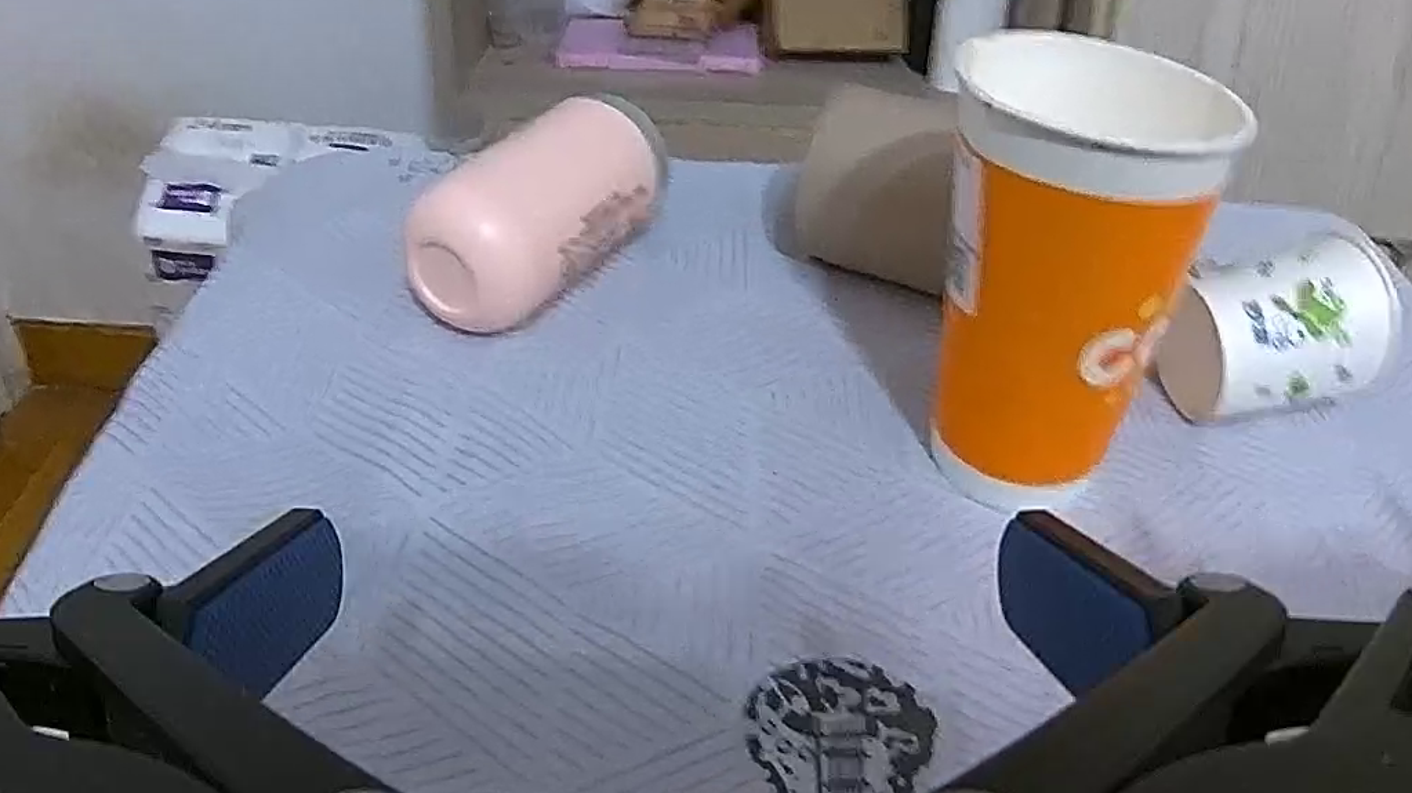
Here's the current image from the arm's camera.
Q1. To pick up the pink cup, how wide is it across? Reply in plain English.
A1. A gripper closing on the pink cup needs an opening of about 2.4 inches.

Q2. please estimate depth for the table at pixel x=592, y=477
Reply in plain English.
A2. Seen from the camera, the table lies at a depth of 12.8 inches.

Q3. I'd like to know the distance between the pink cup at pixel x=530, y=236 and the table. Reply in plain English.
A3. Going straight from the pink cup to the table covers 3.7 inches.

